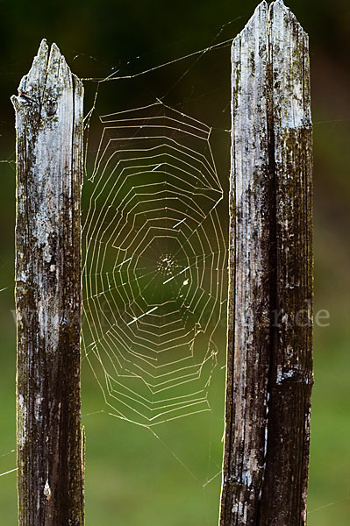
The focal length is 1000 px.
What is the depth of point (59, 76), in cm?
76.0
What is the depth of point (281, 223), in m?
0.760
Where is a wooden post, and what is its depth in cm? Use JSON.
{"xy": [50, 293], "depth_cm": 76.1}
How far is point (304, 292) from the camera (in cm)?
76.7
